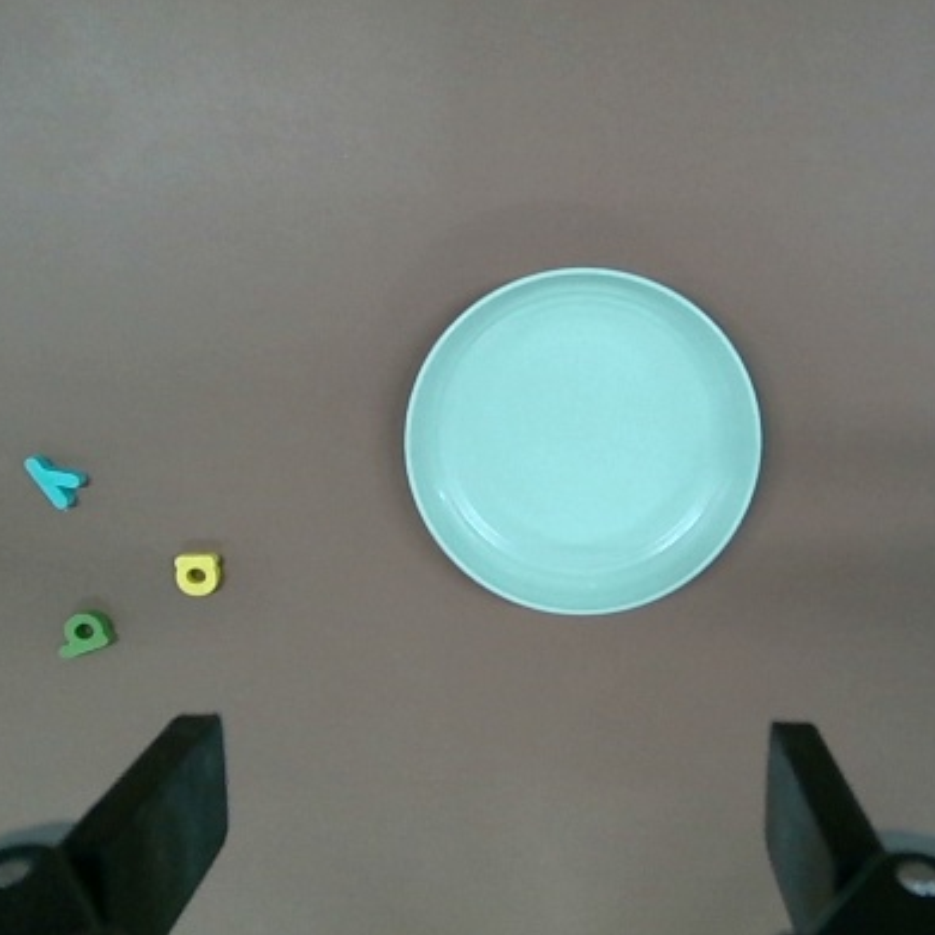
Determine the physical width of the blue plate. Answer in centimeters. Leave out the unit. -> 19.7
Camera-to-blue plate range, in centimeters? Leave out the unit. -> 53.3
